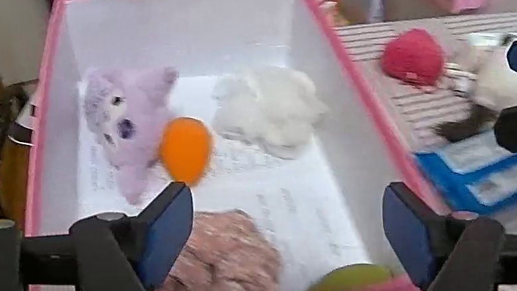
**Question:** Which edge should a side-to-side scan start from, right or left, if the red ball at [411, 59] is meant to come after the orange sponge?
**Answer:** left

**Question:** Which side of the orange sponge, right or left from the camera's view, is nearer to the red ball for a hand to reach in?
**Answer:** right

